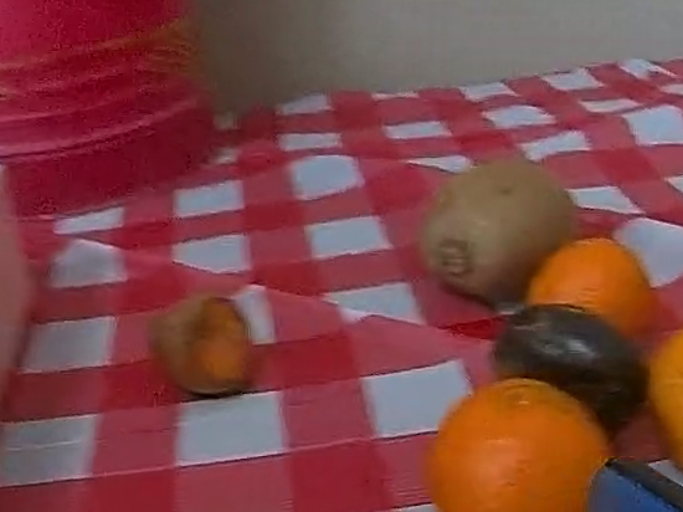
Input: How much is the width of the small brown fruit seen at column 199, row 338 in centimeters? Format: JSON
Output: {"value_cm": 2.9}
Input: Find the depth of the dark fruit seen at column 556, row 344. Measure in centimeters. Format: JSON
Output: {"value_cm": 21.7}
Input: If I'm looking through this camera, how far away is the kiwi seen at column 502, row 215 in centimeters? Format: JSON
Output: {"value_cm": 29.6}
